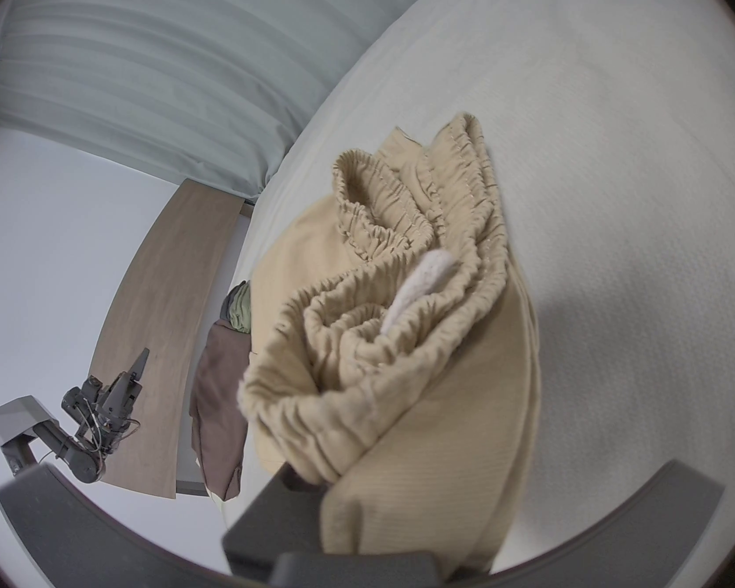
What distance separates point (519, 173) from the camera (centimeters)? 9.6 centimeters
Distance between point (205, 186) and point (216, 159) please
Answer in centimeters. 18.8 centimeters
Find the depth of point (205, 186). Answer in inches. 42.1 inches
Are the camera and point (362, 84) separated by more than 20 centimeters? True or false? true
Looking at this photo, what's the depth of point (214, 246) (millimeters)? 987 millimeters
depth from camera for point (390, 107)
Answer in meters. 0.234 meters
